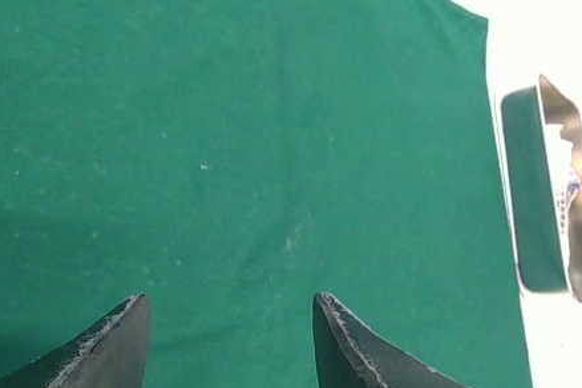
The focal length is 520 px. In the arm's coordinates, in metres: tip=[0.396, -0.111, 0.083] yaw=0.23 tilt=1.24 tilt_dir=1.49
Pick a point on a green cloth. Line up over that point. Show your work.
Green cloth: pixel (201, 102)
Spot straight below the gripper: (114, 318)
Gap right in the image ≈ 0.036 m
Gap up in the image ≈ 0.105 m
Image right, in the arm's axes = (cos(yaw), sin(yaw)) = (cos(0.23), sin(0.23)) = (0.974, 0.228)
Image up, in the arm's axes = (-sin(yaw), cos(yaw)) = (-0.228, 0.974)
Move = gap right × image right + gap up × image up = 0.036 × (0.974, 0.228) + 0.105 × (-0.228, 0.974) = (0.011, 0.110) m
New position = tip + move = (0.396, -0.111) + (0.011, 0.110) = (0.407, -0.001) m
Distance to move = √(0.011² + 0.110²) = 0.111 m
Lined up before moving (within 0.02 m)? 0.111 ≥ 0.02, so no
